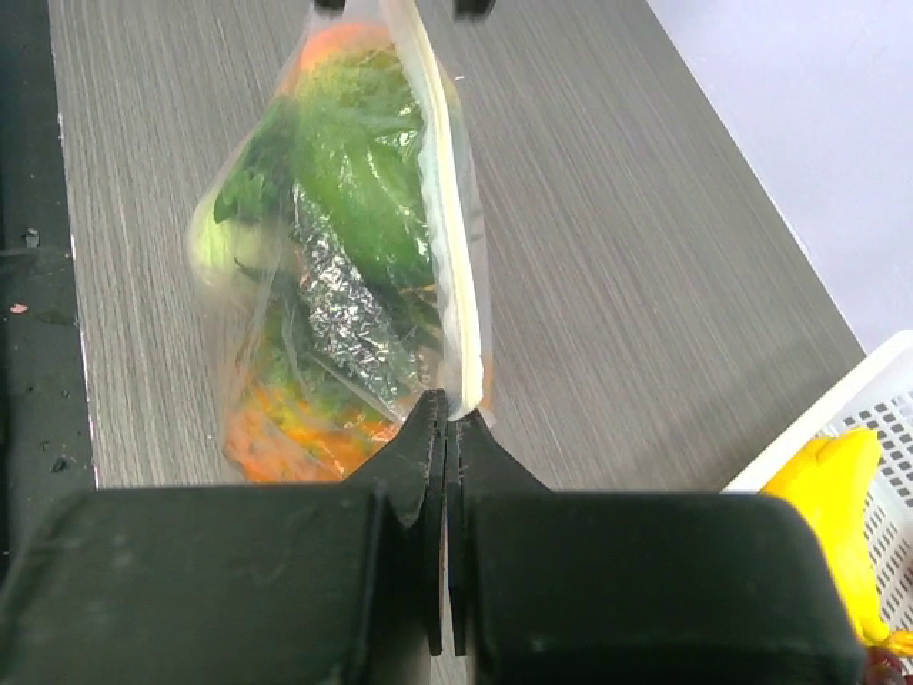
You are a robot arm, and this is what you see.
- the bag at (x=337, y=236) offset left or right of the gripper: left by 3.8 cm
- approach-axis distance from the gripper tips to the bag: 6.5 cm
